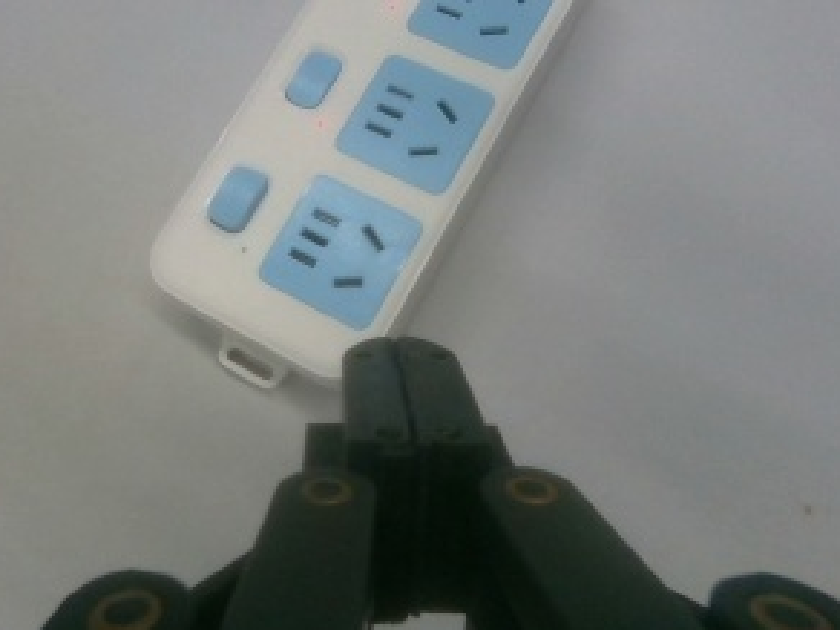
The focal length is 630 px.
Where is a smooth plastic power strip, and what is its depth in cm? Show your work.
Position in the image: (315, 220)
Edges: (249, 96), (461, 219)
Apparent size = sqrt((461 - 249)^2 + (219 - 96)^2) = 245 px
Actual size ≈ 7.1 cm
Distance from the camera = focal length * actual size / apparent size = 630 * 7.1 / 245 = 18.3 cm
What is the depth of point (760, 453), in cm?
17.1
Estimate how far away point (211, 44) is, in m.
0.221
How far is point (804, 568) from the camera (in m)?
0.164
